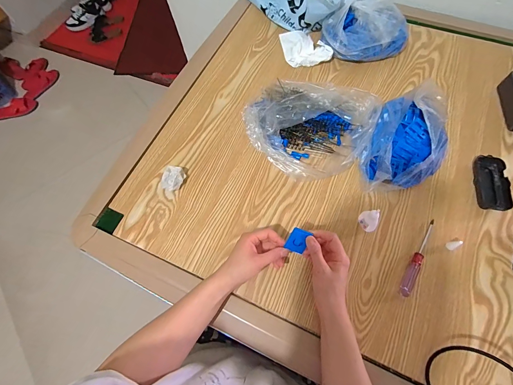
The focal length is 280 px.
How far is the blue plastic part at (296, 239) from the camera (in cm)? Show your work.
Edge pixels: (303, 229), (292, 252)
True size across the line of sight ~ 4.2 cm
Apparent size = sqrt((303 - 292)**2 + (252 - 229)**2) = 25 px
Distance = focal length * true size / apparent size = 280 * 4.2 / 25 = 47.0 cm
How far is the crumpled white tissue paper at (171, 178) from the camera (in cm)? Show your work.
Edge pixels: (160, 178), (186, 178)
True size across the line of sight ~ 5.1 cm
Apparent size = 186 - 160 = 26 px
Distance = focal length * true size / apparent size = 280 * 5.1 / 26 = 54.9 cm
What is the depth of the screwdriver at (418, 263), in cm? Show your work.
Edge pixels: (431, 220), (402, 296)
True size across the line of sight ~ 14.2 cm
Apparent size = sqrt((431 - 402)**2 + (296 - 220)**2) = 81 px
Distance = focal length * true size / apparent size = 280 * 14.2 / 81 = 49.1 cm
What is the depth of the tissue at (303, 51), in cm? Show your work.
Edge pixels: (281, 49), (332, 49)
True size across the line of sight ~ 12.6 cm
Apparent size = 332 - 281 = 51 px
Distance = focal length * true size / apparent size = 280 * 12.6 / 51 = 69.2 cm
